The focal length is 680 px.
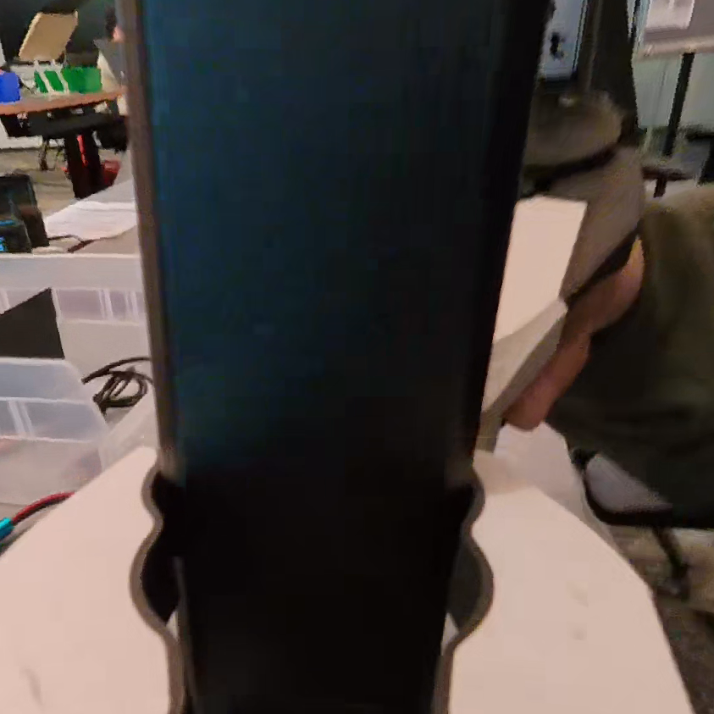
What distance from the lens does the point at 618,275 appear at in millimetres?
236

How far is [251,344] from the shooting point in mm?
97

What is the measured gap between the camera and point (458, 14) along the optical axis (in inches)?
3.40

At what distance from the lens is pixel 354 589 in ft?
0.36

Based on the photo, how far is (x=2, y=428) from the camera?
377 mm

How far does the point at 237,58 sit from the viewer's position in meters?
0.09

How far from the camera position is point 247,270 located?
0.09 meters

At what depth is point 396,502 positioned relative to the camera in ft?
0.35

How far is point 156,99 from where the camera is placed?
86mm
